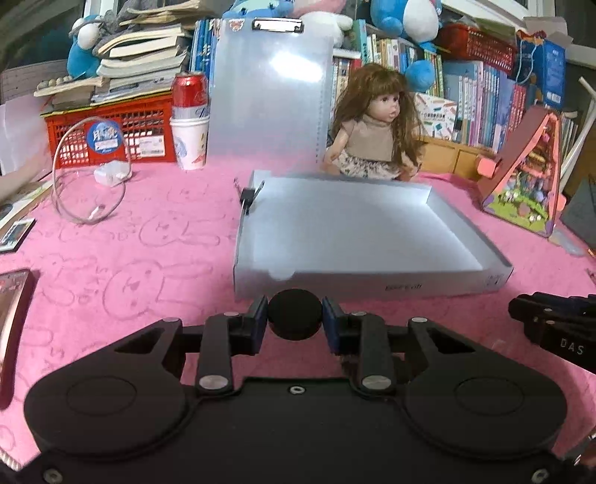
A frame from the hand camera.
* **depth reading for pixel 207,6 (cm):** 38.7
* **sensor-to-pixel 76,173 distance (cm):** 45.0
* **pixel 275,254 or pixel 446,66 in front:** pixel 275,254
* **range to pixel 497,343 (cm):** 20.1
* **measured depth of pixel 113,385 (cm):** 5.0
